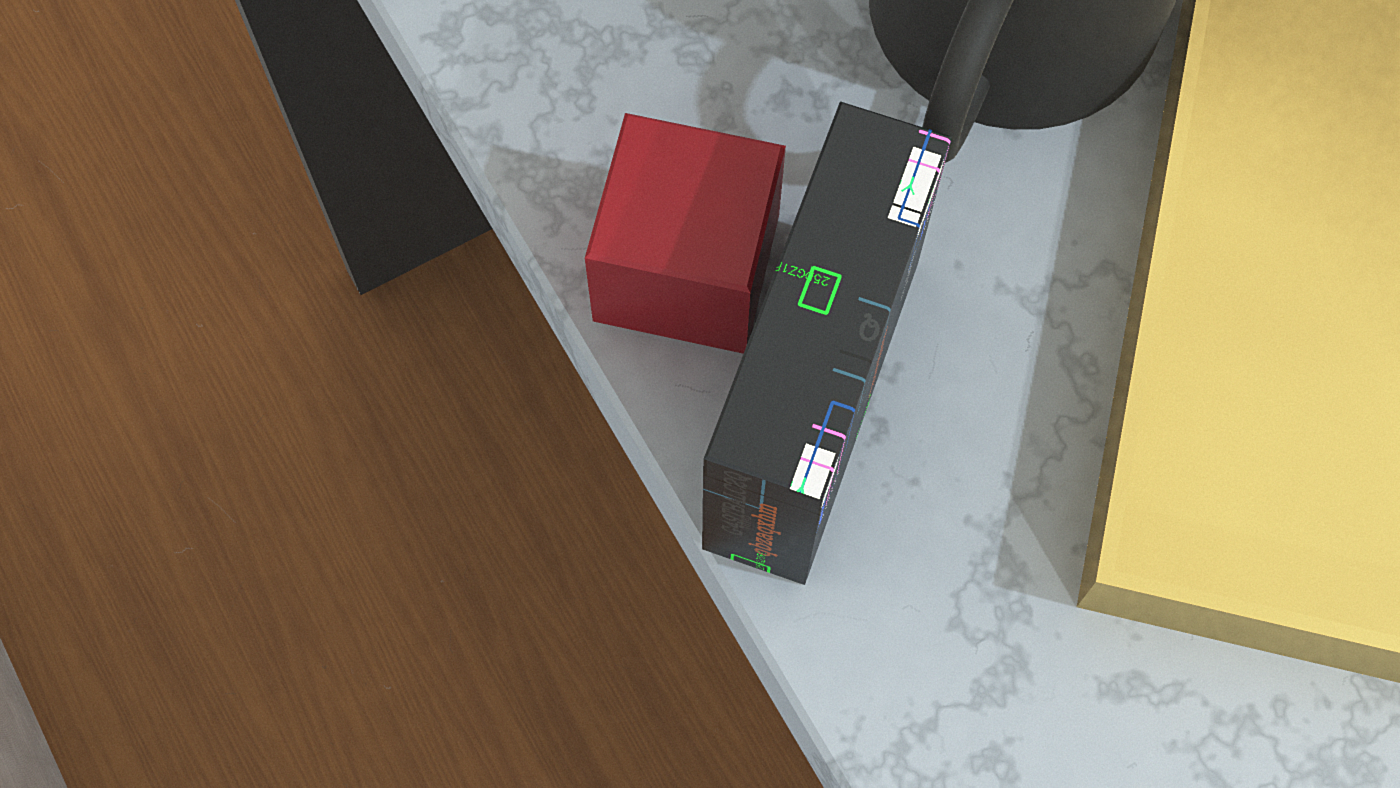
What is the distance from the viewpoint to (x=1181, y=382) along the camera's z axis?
49.2 centimetres

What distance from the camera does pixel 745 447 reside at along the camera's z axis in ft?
1.348

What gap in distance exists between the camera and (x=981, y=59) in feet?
1.483

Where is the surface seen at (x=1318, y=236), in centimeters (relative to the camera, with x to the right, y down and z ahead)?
(16.9, -4.3, 50.8)

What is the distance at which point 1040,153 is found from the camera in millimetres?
520

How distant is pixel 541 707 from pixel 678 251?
2.342ft

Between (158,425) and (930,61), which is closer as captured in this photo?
(930,61)

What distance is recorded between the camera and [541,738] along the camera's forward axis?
1126mm

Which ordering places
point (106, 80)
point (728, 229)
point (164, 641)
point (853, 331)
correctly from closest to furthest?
point (853, 331), point (728, 229), point (164, 641), point (106, 80)

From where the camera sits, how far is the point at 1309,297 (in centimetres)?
50.1

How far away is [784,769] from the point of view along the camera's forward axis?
1.119 metres

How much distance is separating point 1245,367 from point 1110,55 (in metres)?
0.091

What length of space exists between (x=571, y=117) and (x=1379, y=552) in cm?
24.7

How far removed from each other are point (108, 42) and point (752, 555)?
98.0cm

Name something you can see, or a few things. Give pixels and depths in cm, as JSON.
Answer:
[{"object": "cube", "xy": [684, 232], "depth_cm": 46.4}]

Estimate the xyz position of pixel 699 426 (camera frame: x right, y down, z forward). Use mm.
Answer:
(0, 9, 490)

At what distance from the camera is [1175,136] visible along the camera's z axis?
0.494 m
